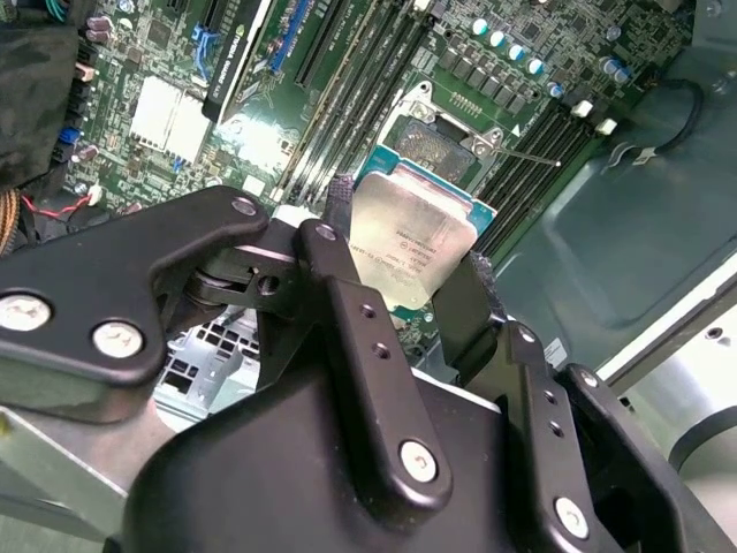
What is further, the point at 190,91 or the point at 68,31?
the point at 190,91

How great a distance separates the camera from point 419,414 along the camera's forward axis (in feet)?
0.230

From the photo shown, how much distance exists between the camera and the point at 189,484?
0.171 ft

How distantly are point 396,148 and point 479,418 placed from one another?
23.9 cm

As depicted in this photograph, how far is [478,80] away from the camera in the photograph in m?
0.275

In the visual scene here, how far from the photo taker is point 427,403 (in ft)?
0.275

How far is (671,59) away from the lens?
26.9cm

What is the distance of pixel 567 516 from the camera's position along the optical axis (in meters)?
0.066

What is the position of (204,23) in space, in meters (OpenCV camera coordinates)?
(-0.094, -0.145, 0.261)

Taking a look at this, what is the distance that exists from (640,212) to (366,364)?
23.0 cm

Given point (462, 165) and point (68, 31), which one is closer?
point (68, 31)

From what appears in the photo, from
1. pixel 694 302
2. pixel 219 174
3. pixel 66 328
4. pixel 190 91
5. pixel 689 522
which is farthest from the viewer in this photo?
pixel 219 174

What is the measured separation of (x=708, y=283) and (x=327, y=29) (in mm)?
233

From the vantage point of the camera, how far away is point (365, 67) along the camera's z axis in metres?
0.276

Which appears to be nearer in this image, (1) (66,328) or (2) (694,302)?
(1) (66,328)

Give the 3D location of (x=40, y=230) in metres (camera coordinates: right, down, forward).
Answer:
(-0.231, -0.031, 0.320)

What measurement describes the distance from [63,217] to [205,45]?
0.169 m

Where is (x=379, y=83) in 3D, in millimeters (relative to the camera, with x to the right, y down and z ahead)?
(8, -118, 282)

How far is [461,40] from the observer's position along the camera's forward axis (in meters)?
0.267

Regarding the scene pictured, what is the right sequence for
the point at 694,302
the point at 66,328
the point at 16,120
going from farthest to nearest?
the point at 16,120 > the point at 694,302 > the point at 66,328

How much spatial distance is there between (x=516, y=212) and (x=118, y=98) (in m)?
0.277

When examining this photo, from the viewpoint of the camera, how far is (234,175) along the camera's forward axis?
318 millimetres

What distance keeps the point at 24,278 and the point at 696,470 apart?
1.347 ft
